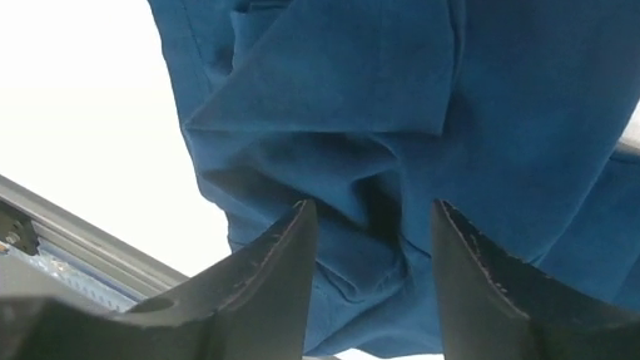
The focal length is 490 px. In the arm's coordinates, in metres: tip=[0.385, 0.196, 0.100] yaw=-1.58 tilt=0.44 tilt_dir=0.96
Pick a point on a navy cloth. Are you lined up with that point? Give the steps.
Navy cloth: at (398, 33)
Spot straight below the gripper: (401, 162)
Error right in the picture ≈ -0.004 m
Error up in the picture ≈ 0.045 m
Picture right, in the arm's axes = (cos(yaw), sin(yaw)) = (cos(-1.58), sin(-1.58)) = (-0.009, -1.000)
Picture up, in the arm's axes = (-sin(yaw), cos(yaw)) = (1.000, -0.009)
Move = error right × picture right + error up × picture up = -0.004 × (-0.009, -1.000) + 0.045 × (1.000, -0.009) = (0.045, 0.004) m
Target = tip + move = (0.385, 0.196) + (0.045, 0.004) = (0.430, 0.200) m
Distance to move = √(0.045² + 0.004²) = 0.045 m
Lined up (within 0.02 m)? 0.045 ≥ 0.02, so no
